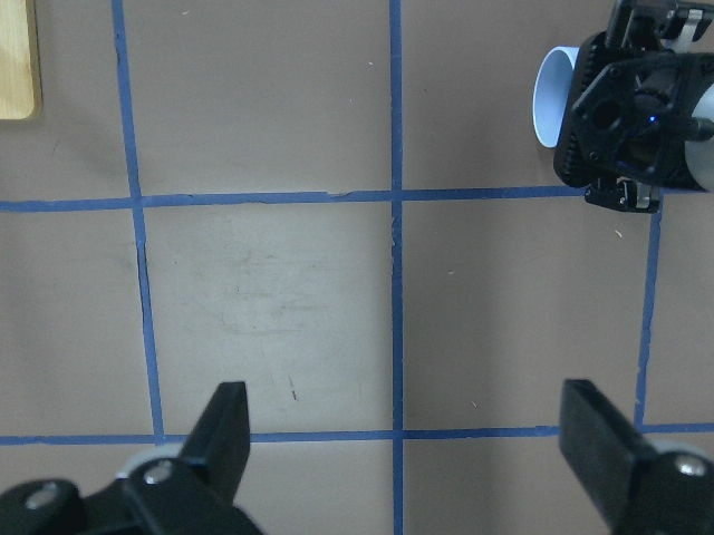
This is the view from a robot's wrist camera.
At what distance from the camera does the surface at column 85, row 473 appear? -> About 0.525 meters.
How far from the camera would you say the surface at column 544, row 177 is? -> About 0.472 meters.
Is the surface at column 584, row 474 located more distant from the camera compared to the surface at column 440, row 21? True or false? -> False.
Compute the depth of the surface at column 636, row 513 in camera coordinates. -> About 0.082 meters.
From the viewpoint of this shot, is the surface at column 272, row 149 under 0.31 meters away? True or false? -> False.
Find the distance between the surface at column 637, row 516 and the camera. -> About 0.080 meters.
